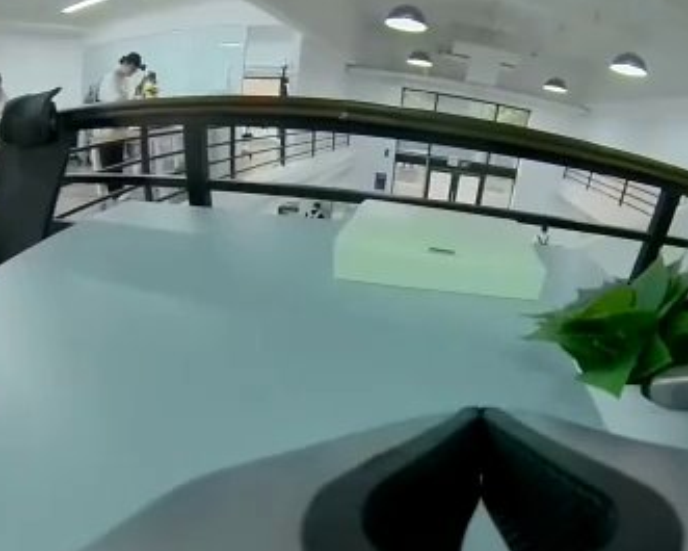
the surface at (279, 439) camera depth (cm): 26.4
dist the surface at (387, 387) to the surface at (520, 279) (cm): 26.9
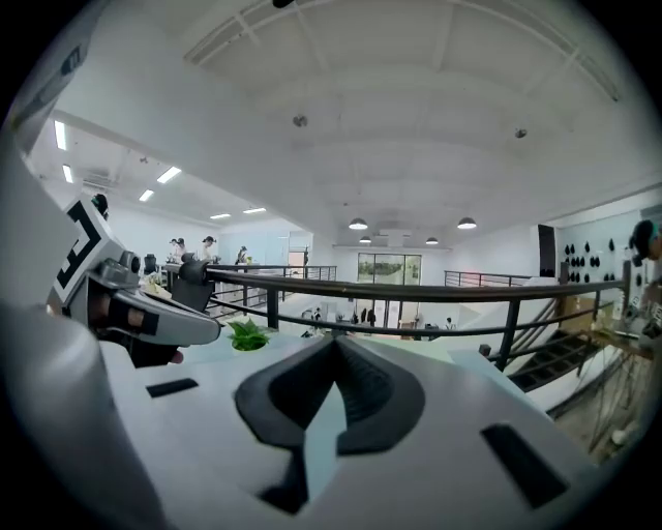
the surface at (292, 144) camera depth (cm): 288.0
dist the surface at (367, 166) to the surface at (250, 147) (cm): 269.8
